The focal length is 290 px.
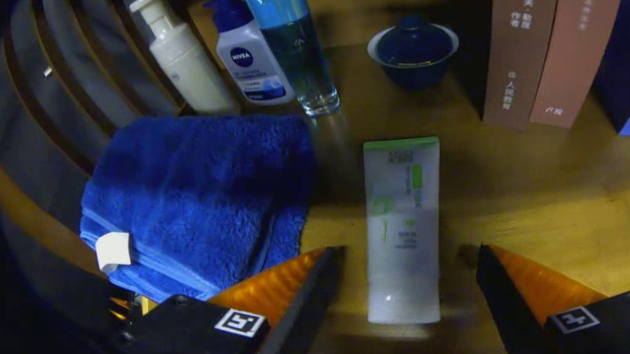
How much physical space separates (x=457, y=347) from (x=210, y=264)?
0.139 meters

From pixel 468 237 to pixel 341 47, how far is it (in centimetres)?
27.7

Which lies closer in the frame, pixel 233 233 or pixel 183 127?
pixel 233 233

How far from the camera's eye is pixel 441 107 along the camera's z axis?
0.213 m

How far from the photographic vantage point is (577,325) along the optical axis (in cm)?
4.5

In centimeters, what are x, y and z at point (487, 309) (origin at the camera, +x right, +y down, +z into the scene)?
(8.7, 9.0, 12.6)

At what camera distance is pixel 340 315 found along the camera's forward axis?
15.8cm

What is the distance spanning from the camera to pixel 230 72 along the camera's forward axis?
0.844ft

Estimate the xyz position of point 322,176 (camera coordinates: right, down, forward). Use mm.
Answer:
(5, 0, 218)

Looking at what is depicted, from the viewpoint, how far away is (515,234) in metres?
0.140

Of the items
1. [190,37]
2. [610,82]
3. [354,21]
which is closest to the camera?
[610,82]

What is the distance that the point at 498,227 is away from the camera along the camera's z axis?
0.147 meters

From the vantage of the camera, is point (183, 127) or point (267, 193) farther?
point (183, 127)

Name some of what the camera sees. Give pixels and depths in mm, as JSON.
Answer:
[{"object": "wooden tabletop", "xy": [595, 200], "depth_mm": 123}]

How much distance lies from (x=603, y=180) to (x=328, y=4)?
0.326 m

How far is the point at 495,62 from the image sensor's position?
0.449 ft

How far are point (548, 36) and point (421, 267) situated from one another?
168mm

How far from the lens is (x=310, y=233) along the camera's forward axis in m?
0.195
